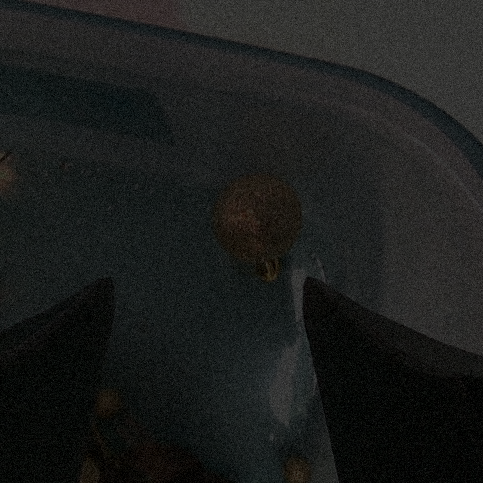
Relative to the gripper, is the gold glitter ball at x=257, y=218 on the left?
No
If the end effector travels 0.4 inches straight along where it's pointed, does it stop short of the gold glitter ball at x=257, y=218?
Yes
